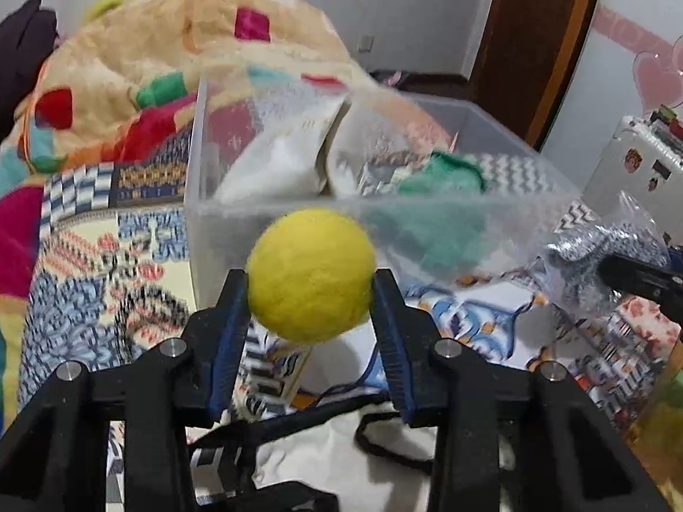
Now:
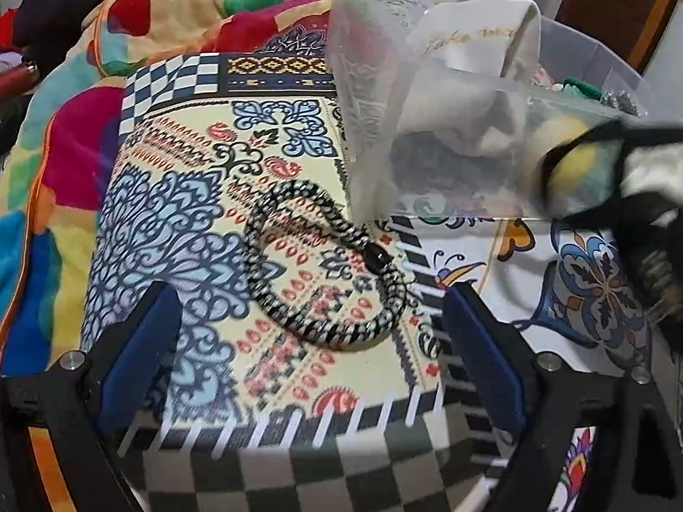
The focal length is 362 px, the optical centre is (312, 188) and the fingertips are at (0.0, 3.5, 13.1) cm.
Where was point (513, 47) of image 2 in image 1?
[329, 138]
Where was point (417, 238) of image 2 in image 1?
[252, 322]
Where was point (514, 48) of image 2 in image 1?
[331, 139]
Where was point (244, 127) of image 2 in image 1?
[126, 237]
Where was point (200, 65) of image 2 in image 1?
[97, 178]
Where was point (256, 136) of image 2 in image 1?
[134, 245]
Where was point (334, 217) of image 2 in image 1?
[177, 312]
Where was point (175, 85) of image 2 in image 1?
[78, 199]
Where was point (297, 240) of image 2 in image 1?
[157, 329]
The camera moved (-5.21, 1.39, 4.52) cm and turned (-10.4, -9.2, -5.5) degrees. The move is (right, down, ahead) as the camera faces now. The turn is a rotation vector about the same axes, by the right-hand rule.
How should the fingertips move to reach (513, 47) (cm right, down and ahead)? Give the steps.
In image 1: (329, 138)
Lens distortion: too large to triangulate
Estimated depth ≈ 14.2 cm
Right of the camera ≈ 9.5 cm
Down from the camera ≈ -6.7 cm
From the fingertips = (right, down, depth) − fingertips = (9.5, -6.7, 14.2) − (0.0, 3.5, 13.1) = (9.5, -10.2, 1.1) cm
Would closing now pinch that exact spot? no
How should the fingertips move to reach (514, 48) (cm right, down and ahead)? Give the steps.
In image 1: (331, 139)
Lens distortion: too large to triangulate
Estimated depth ≈ 14.4 cm
Right of the camera ≈ 9.7 cm
Down from the camera ≈ -6.7 cm
From the fingertips = (right, down, depth) − fingertips = (9.7, -6.7, 14.4) − (0.0, 3.5, 13.1) = (9.7, -10.2, 1.3) cm
Would closing now pinch that exact spot? no
